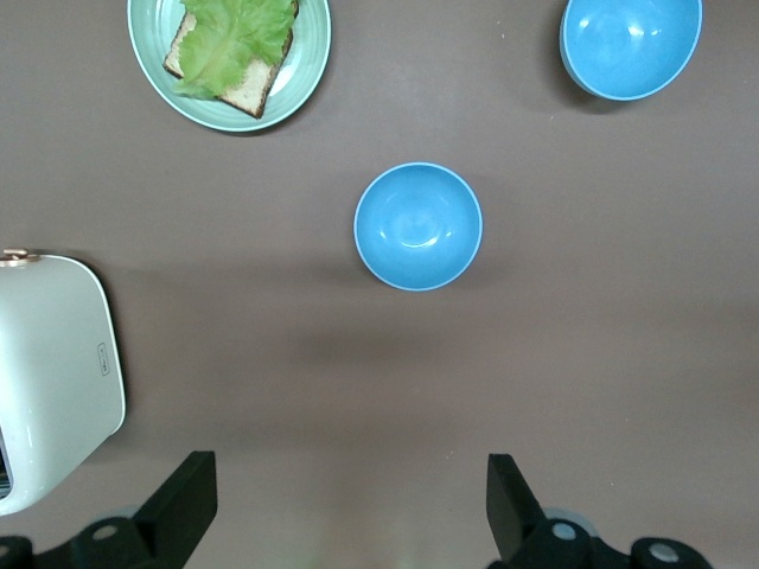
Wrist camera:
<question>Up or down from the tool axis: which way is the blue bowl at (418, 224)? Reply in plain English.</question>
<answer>In the gripper's frame, pointing straight at the blue bowl at (418, 224) requires the gripper to move up.</answer>
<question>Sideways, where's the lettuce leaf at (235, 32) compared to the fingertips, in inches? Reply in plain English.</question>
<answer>Relative to the jaws, the side-to-side position of the lettuce leaf at (235, 32) is 5 inches left.</answer>
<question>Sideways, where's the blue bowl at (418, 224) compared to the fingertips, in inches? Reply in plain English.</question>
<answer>Relative to the jaws, the side-to-side position of the blue bowl at (418, 224) is 2 inches right.</answer>
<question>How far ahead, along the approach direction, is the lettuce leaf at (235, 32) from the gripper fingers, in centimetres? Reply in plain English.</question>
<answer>The lettuce leaf at (235, 32) lies ahead of the gripper tips, along the gripper axis, by 31 centimetres.</answer>
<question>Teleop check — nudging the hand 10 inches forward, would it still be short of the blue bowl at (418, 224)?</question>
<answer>yes</answer>
